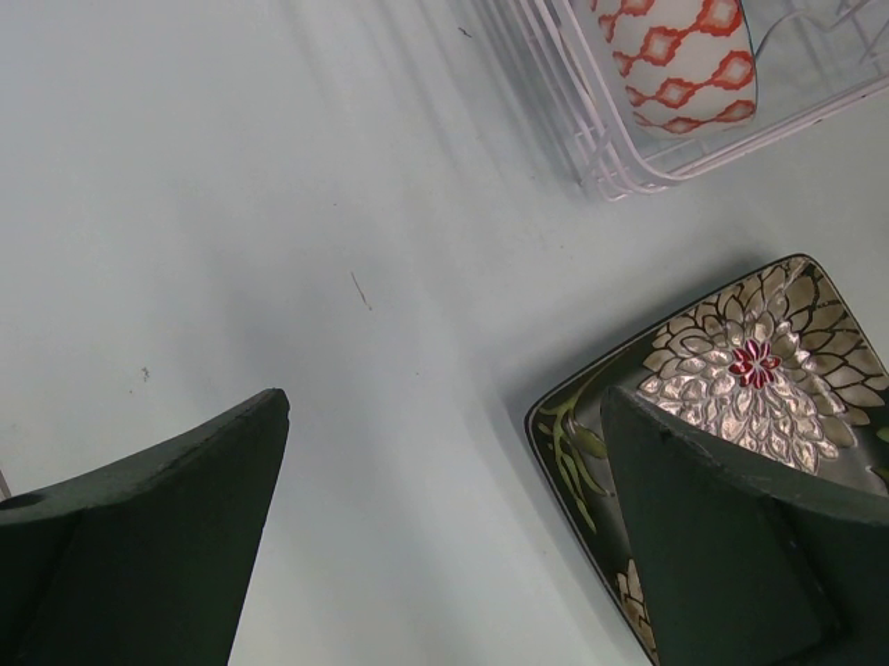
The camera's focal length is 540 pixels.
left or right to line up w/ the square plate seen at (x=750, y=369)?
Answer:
right
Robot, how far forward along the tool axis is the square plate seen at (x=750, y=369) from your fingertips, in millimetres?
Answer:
107
